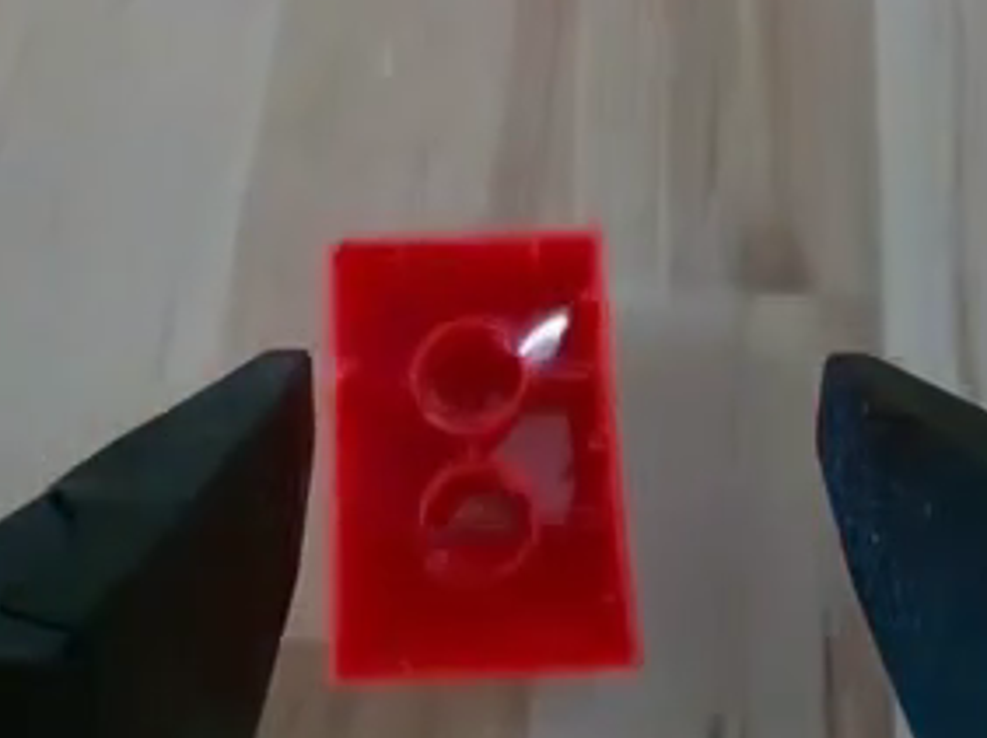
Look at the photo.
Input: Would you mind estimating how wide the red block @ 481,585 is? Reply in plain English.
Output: Around 0.031 meters across.
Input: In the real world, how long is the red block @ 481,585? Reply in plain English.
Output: It's about 0.047 meters long.
